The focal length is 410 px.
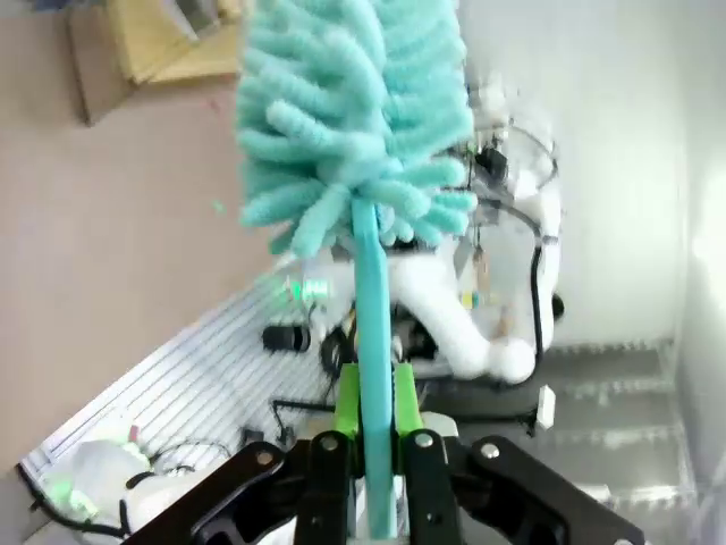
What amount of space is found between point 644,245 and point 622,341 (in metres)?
1.206

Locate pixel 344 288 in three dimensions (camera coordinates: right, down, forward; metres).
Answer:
(-0.077, -0.007, 1.196)

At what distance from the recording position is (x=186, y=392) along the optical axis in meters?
0.828

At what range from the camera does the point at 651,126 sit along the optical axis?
10.253 ft

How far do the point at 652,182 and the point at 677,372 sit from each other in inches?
78.47

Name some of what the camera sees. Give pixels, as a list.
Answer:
- duster (351, 115)

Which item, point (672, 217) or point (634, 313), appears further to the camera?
point (634, 313)

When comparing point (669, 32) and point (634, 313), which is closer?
point (669, 32)

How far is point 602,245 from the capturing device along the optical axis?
3891mm

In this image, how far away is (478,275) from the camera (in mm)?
3201

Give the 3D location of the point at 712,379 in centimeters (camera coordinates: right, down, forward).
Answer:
(277.0, 71.6, 243.2)

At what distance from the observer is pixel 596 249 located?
12.957ft

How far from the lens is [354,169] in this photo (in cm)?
11.7

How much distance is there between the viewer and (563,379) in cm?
402.6

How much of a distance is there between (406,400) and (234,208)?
0.756 m

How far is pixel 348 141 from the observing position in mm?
113

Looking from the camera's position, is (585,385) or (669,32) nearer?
(669,32)

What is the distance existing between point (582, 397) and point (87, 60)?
4352 mm
